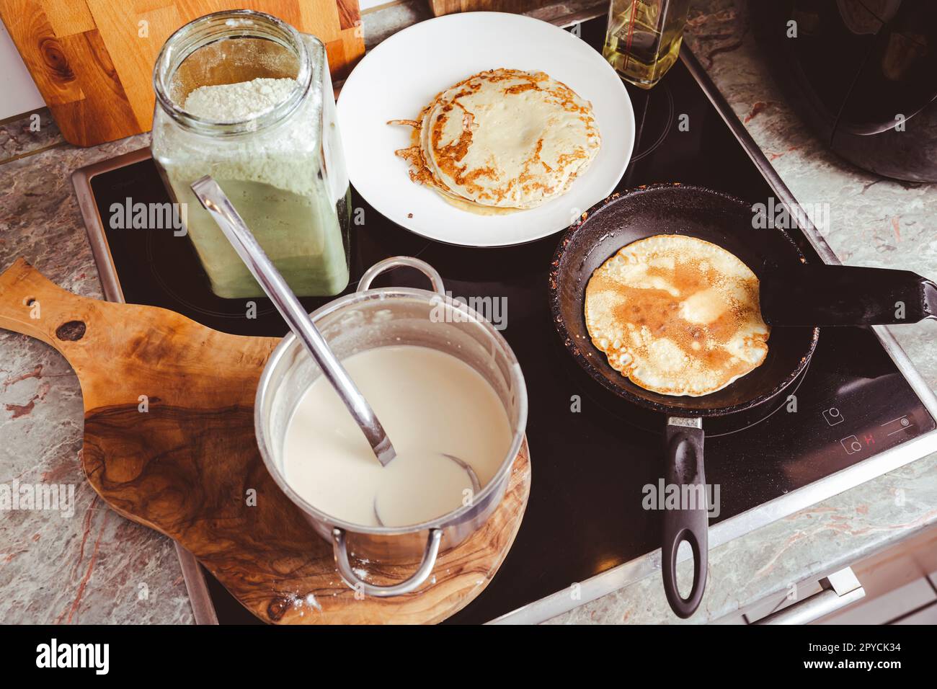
Input: Can you estimate how long the metal ladle @ (x=300, y=321) is? Roughly is fine.
Output: Looks like 270 mm.
Input: For this image, determine the depth of the white plate @ (x=448, y=65). Roughly is fine.
Output: 1107 mm, roughly.
Input: What would you say the width of the metal pot @ (x=375, y=332) is? Roughly is fine.
Output: roughly 191 mm
Input: What would you say the width of the white plate @ (x=448, y=65) is? Roughly is fine.
Output: About 268 mm.
Input: I'd like the real length of the thin pancake @ (x=502, y=139), please. Roughly is fine.
Output: I'd put the thin pancake @ (x=502, y=139) at 177 mm.
